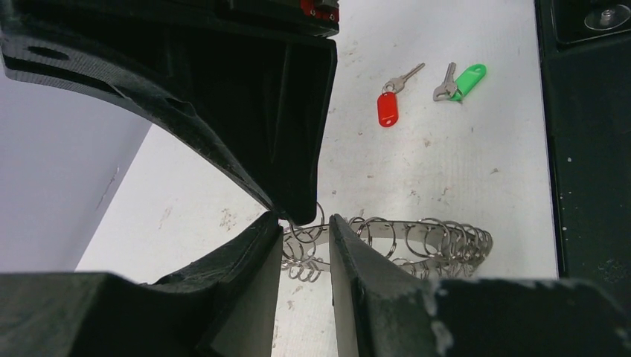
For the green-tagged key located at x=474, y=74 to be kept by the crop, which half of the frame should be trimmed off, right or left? Left.
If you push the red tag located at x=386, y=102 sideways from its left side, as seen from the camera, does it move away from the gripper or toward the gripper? Away from the gripper.
